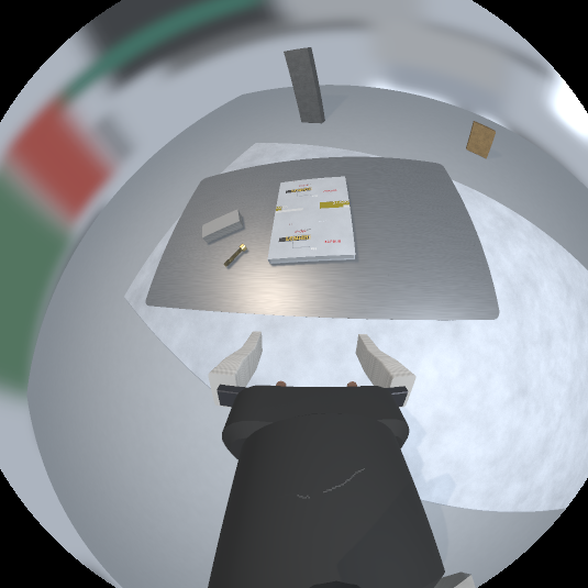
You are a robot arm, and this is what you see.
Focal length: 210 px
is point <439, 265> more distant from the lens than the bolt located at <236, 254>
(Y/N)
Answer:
N.
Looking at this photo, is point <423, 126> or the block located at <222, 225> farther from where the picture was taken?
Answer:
Point <423, 126>.
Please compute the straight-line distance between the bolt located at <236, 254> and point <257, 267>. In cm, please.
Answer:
4.4 centimetres.
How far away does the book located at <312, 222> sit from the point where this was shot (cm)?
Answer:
31.8 centimetres.
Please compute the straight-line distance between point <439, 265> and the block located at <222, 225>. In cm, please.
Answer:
36.0 centimetres.
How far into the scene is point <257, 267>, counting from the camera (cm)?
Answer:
32.0 centimetres.
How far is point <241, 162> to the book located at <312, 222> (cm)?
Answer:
33.4 centimetres.
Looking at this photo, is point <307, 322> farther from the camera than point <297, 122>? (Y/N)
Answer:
N.
